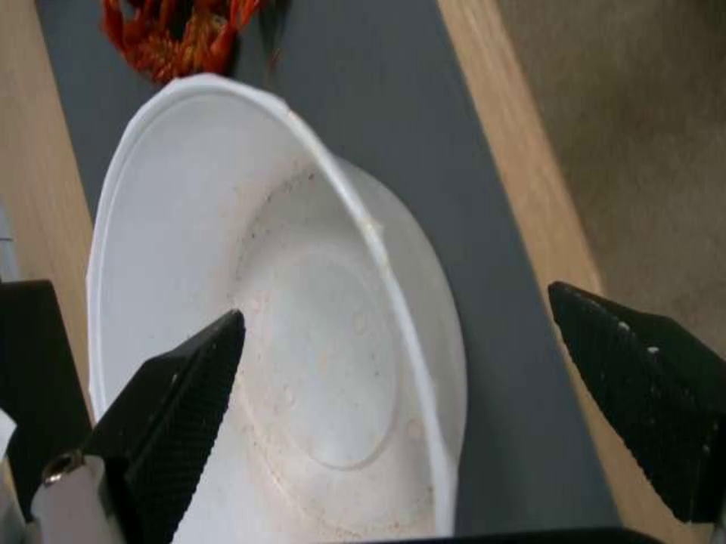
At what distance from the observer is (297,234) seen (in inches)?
9.69

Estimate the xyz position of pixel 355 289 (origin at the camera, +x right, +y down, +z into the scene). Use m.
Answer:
(-0.005, 0.008, 0.233)

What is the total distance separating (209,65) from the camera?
263 mm

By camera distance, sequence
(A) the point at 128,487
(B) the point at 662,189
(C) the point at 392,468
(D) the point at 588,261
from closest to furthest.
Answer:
(A) the point at 128,487
(D) the point at 588,261
(C) the point at 392,468
(B) the point at 662,189

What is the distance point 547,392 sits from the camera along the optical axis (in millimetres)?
186

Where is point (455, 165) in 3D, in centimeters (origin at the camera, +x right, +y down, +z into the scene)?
(4.9, -4.3, 19.8)

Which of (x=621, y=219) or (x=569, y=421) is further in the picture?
(x=621, y=219)

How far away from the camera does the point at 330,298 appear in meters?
0.244

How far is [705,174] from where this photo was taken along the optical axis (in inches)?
26.85

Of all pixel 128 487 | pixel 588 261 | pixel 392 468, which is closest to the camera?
pixel 128 487

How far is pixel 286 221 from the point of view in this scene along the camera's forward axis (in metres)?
0.246

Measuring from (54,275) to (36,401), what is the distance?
0.375ft

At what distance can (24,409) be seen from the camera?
41.3cm

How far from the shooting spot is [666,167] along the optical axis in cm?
71.4

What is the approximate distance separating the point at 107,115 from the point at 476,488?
41.0 cm

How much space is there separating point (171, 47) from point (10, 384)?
0.360 metres

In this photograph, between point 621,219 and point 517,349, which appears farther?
point 621,219

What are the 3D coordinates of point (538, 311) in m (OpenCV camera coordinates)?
(0.088, 0.015, 0.184)

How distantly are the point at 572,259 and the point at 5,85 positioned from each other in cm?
66.5

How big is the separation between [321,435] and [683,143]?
2.706 feet

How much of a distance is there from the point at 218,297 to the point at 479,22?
0.700ft

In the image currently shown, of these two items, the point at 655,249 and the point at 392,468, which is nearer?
the point at 392,468

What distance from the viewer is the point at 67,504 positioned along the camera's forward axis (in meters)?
0.056
